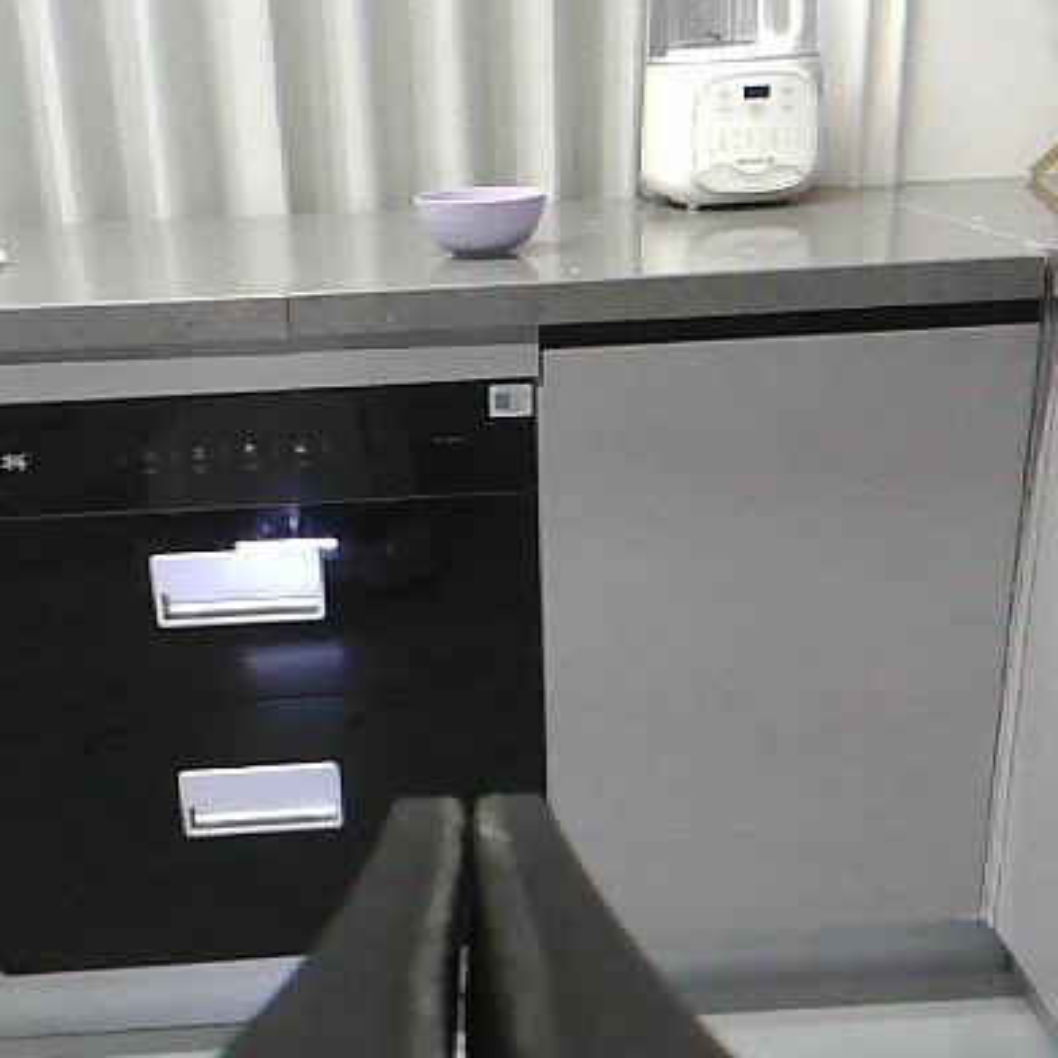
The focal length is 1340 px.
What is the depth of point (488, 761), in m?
1.38
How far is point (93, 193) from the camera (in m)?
1.79
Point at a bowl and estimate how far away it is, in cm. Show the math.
Location: (488, 217)
Edge pixels: (420, 221), (537, 221)
Apparent span = 537 − 420 = 117 px
Actual span ≈ 11.4 cm
Depth = focal length × actual span / apparent span = 1340 × 11.4 / 117 = 130.6 cm
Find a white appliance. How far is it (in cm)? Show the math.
Location: (734, 69)
Edge pixels: (645, 81), (818, 81)
Apparent span = 818 − 645 = 173 px
Actual span ≈ 20.3 cm
Depth = focal length × actual span / apparent span = 1340 × 20.3 / 173 = 157.2 cm
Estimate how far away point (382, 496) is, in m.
1.27
